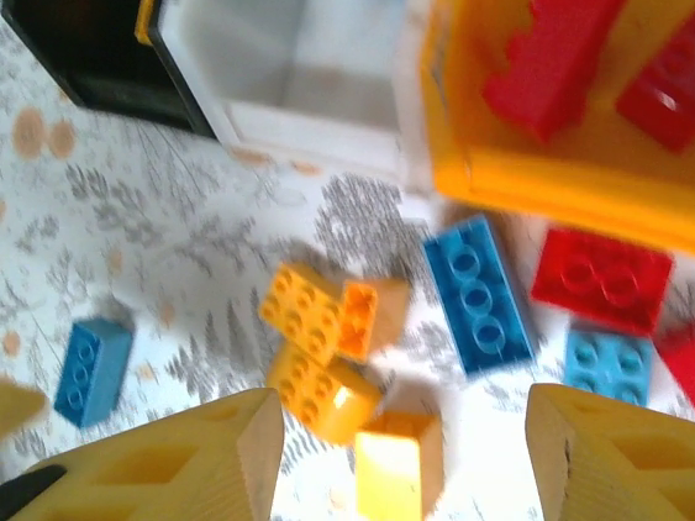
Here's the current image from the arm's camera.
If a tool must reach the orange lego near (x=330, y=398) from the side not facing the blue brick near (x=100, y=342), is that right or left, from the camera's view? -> Right.
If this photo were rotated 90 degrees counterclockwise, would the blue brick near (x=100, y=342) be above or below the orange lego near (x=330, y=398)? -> Below.
